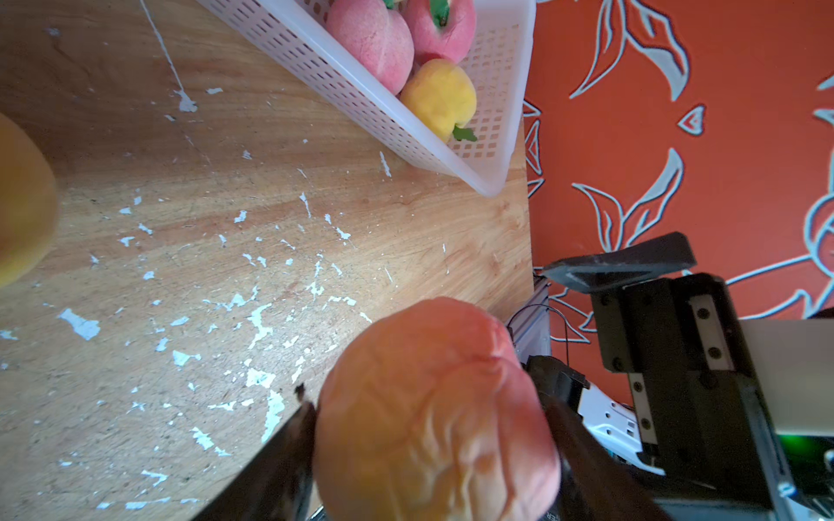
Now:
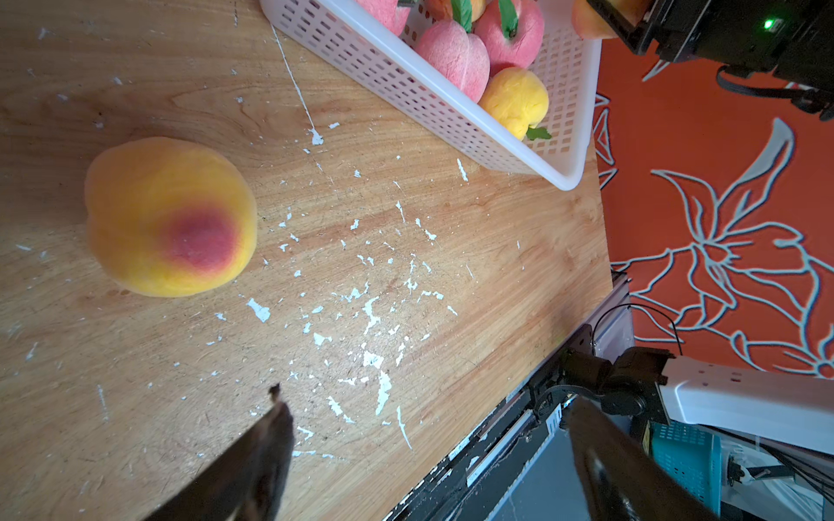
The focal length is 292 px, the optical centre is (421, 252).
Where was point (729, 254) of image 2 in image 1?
hidden
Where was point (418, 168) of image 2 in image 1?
[331, 156]
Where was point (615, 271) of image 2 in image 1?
[537, 275]
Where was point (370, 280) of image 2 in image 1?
[260, 284]
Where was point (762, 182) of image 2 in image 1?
[657, 203]
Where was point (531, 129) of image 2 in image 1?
[457, 129]
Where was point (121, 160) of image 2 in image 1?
out of view
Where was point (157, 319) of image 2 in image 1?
out of view
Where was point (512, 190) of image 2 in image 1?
[440, 191]
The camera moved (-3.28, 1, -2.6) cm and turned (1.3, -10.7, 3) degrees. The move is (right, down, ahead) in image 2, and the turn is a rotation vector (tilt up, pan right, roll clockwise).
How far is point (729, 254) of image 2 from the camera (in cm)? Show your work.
Same point in image 1: hidden, so can't triangulate
Depth ~ 53.0 cm
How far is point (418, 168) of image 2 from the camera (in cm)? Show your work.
Same point in image 1: (331, 156)
Lens distortion: small
Without the rotation = (331, 156) rotated by (-1.3, 10.7, -3) degrees = (384, 170)
Shift in x = 384 - 418 = -34 px
Pixels from centre = 384 - 421 = -37 px
Depth = (focal length * move right - pixels from centre * move ahead) / shift = (292 * (-3.28) - (-37) * (-2.6)) / (-34) = (-957.76 - 96.2) / (-34) = -1053.96 / (-34) = 31.0 cm
